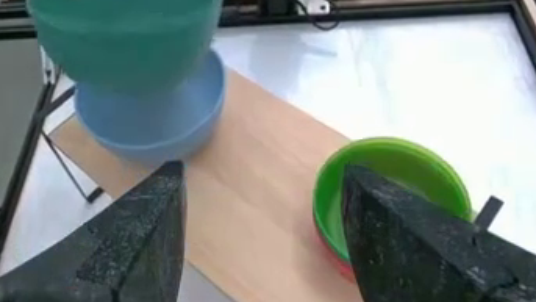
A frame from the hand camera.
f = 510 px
Q: What sign is the green bowl seen at column 124, row 32's horizontal offset from centre if leftward counts as positive, negative or positive?
a) negative
b) positive
A: b
Q: Compared with the spot now at the image centre, does the green bowl seen at column 124, row 32 slip out of the picture earlier or later when the camera turns left?
a) later
b) earlier
A: a
